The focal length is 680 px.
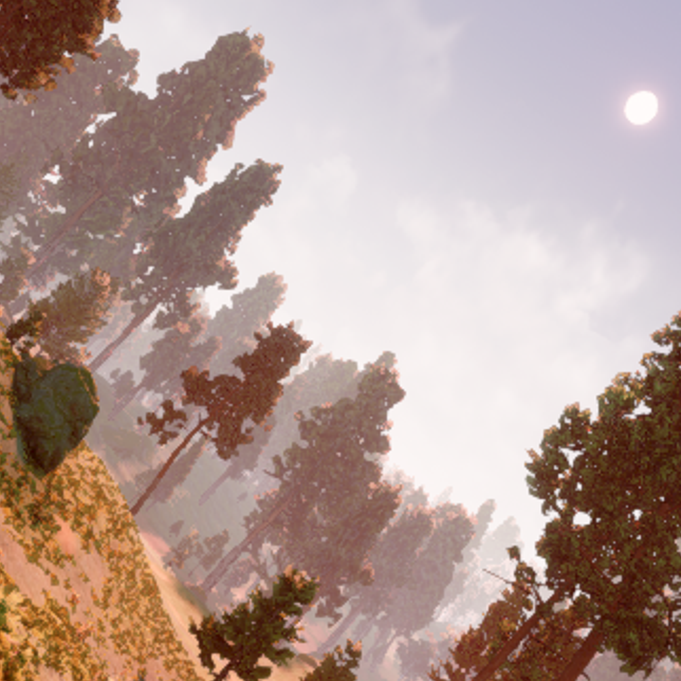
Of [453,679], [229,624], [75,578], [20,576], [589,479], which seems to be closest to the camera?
[20,576]

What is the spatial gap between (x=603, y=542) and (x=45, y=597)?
2971 cm

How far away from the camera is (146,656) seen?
29808mm

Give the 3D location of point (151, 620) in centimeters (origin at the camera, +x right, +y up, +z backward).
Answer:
(-912, -1373, -3196)

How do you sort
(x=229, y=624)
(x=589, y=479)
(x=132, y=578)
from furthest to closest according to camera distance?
1. (x=589, y=479)
2. (x=132, y=578)
3. (x=229, y=624)

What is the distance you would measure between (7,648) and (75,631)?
1552cm

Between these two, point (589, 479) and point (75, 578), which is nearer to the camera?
point (75, 578)

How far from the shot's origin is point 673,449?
33.7m

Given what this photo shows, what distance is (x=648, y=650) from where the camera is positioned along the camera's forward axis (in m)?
30.9

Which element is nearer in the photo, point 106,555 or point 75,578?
point 75,578

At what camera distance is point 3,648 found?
845 centimetres

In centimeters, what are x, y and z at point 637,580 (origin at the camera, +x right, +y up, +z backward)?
(1521, -1240, -3314)

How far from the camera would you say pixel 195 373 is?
6077 centimetres

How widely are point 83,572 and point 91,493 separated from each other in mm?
5276

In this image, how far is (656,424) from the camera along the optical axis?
39.1 meters

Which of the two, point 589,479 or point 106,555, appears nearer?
point 106,555

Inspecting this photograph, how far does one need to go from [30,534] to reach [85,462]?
894 cm

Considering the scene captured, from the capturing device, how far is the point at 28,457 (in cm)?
2483

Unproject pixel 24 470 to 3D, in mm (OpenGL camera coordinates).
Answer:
(-11090, -4721, -23841)

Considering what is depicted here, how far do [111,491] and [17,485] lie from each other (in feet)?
33.0

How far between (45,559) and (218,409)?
4049cm

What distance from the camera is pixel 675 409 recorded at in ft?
120

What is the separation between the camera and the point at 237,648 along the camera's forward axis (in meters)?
30.2
